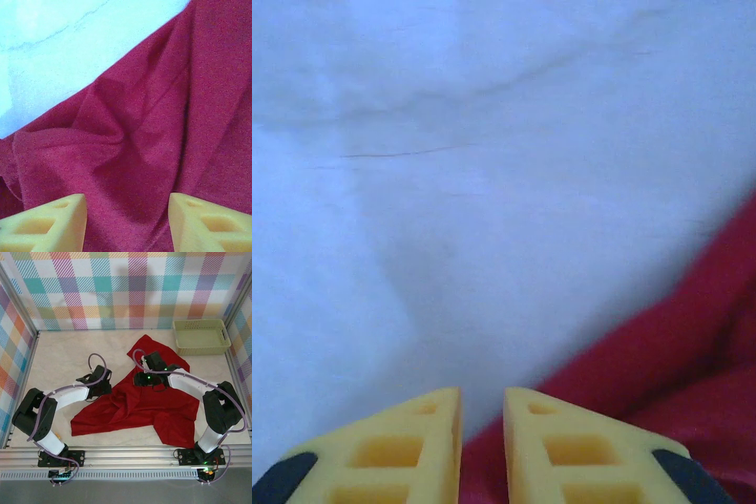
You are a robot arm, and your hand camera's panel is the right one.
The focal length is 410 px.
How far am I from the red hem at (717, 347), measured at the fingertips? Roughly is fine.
76 millimetres
